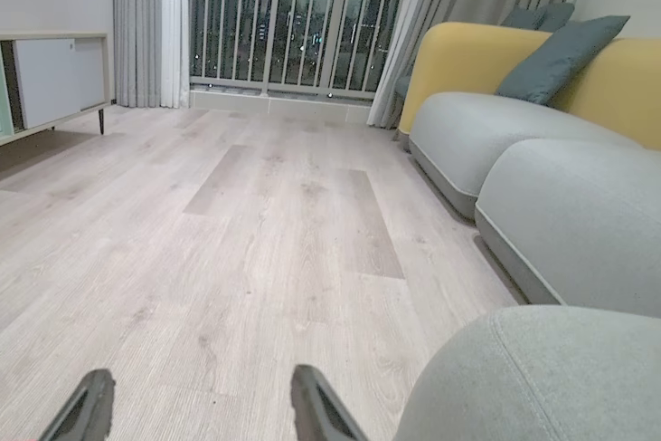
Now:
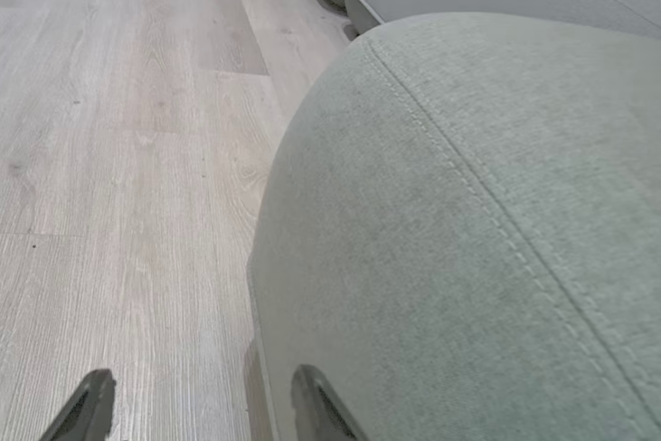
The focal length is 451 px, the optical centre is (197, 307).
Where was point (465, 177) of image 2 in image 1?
[552, 437]
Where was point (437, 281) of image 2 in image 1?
out of view
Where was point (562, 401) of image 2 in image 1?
out of view
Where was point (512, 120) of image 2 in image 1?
[584, 405]
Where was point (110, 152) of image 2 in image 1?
[273, 336]
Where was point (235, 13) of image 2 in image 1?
[377, 224]
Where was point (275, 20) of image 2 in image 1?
[413, 232]
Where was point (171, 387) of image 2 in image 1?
out of view
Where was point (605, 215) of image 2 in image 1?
out of view
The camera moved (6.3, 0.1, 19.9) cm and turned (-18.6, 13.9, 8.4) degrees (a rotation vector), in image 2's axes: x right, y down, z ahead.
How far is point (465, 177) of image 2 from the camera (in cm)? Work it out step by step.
Match in image 1: (552, 437)
Lens distortion: too large to triangulate
Depth ≈ 20.0 cm
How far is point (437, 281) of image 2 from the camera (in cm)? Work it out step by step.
Match in image 1: out of view, so can't triangulate
Depth ≈ 19.3 cm
